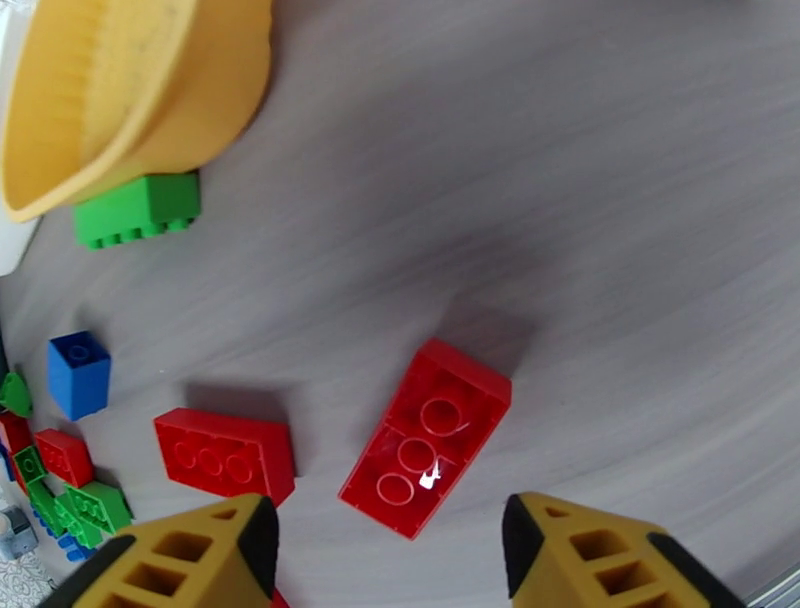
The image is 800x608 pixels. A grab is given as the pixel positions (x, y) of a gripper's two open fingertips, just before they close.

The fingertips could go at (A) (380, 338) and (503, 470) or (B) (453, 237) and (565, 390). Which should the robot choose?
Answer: A

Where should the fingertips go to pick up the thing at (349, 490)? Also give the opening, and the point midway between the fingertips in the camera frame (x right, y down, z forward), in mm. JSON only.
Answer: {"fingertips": [[361, 396], [493, 470]], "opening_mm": 53, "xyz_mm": [10, 43, 139]}

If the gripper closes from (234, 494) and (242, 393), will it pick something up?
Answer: Yes

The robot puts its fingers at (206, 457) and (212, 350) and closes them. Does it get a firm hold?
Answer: No

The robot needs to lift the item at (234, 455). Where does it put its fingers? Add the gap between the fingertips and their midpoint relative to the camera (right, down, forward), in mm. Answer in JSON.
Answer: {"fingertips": [[221, 390], [241, 497]], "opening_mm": 53, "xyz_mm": [-73, 61, 167]}

